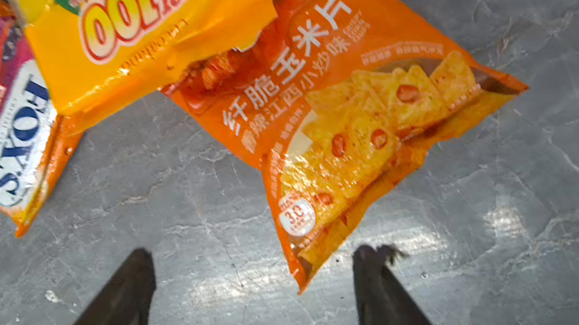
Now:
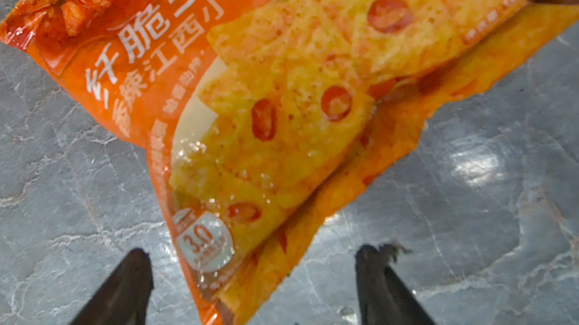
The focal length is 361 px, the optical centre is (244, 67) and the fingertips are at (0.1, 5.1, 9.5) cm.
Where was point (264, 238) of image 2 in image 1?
[333, 218]
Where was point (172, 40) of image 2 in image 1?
[282, 97]
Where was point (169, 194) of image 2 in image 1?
[279, 186]
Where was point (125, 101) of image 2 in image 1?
[253, 131]
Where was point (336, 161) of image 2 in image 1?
[378, 172]
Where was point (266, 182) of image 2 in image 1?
[337, 181]
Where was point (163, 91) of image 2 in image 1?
[279, 126]
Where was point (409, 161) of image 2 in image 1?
[421, 183]
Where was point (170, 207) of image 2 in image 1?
[278, 194]
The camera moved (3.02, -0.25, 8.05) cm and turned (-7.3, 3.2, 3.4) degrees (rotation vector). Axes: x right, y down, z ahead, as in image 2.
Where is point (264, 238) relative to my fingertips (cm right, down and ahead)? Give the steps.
Same point in image 1: (333, 218)
Lens distortion: small
Without the rotation = (333, 218) rotated by (7.3, -3.2, -3.4) degrees = (316, 160)
Shift in y = 160 - 238 = -78 px
Pixels from centre = 160 - 67 = 93 px
Depth = (focal length × move down - pixels from centre × move ahead) / shift = (361 × (-0.25) - 93 × 8.05) / (-78) = (-90.25 - 748.65) / (-78) = -838.9 / (-78) = 10.8 cm
Right of the camera ≈ 0.6 cm
Down from the camera ≈ 4.8 cm
From the fingertips = (right, down, depth) - fingertips = (0.6, 4.8, 10.8) - (0.1, 5.1, 9.5) = (0.5, -0.3, 1.3) cm
Between the fingers? maybe
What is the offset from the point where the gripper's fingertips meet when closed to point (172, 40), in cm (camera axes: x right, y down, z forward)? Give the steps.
Same point in image 1: (282, 97)
Lens distortion: small
Without the rotation = (282, 97) rotated by (7.3, -3.2, -3.4) degrees = (262, 49)
Shift in x = 262 - 172 = 90 px
Pixels from centre = 262 - 244 = 18 px
Depth = (focal length × move right - pixels from centre × move ahead) / shift = (361 × 3.02 - 18 × 8.05) / 90 = (1090.22 - 144.9) / 90 = 945.32 / 90 = 10.5 cm
Right of the camera = (x - centre x) × depth / focal length = (172 - 244) × 10.5 / 361 = -2.1 cm
Down from the camera = (y - centre y) × depth / focal length = (40 - 67) × 10.5 / 361 = -0.8 cm
From the fingertips = (right, down, depth) - fingertips = (-2.1, -0.8, 10.5) - (0.1, 5.1, 9.5) = (-2.2, -5.9, 1.0) cm
Between the fingers? no
